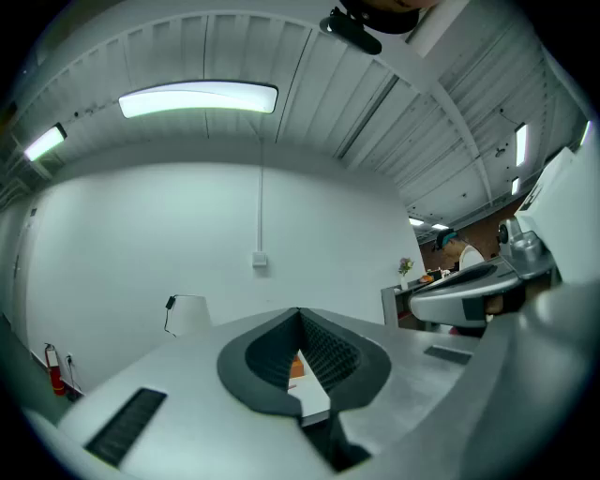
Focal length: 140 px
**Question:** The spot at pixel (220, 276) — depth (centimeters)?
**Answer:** 79.9

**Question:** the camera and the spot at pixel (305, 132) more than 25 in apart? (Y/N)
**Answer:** Y

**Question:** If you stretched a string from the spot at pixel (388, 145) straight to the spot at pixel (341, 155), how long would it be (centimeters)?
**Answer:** 66.6

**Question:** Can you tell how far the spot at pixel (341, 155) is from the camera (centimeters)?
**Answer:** 171.3

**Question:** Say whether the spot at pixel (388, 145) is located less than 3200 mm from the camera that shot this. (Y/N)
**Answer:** Y

